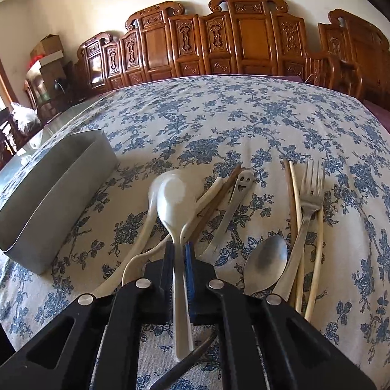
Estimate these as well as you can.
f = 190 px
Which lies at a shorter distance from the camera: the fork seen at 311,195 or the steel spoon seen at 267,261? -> the steel spoon
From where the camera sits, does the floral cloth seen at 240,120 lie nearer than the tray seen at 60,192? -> no
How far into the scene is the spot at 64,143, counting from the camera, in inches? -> 10.0 inches
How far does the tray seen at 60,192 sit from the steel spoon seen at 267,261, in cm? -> 21.1 centimetres
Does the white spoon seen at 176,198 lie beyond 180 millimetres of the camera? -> no
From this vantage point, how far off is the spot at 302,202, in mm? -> 156 millimetres
